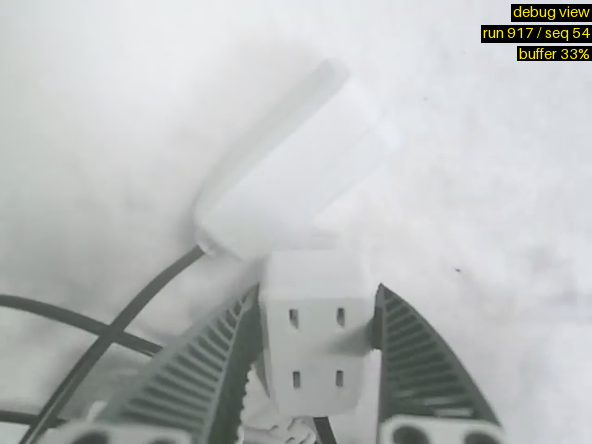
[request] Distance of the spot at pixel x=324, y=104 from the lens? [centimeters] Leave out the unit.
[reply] 9.3
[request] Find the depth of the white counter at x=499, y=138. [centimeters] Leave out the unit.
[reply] 9.7
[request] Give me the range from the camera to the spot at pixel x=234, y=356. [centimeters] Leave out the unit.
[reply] 9.8
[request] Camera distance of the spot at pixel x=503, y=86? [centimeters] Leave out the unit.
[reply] 9.2
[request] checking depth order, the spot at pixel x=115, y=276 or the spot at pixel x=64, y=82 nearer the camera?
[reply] spot at pixel x=64, y=82
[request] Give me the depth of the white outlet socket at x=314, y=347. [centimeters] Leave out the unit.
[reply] 11.2
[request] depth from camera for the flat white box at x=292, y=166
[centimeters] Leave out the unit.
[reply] 10.0
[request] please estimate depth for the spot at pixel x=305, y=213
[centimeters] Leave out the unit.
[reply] 10.5
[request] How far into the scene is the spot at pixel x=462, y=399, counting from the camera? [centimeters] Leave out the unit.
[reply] 7.9
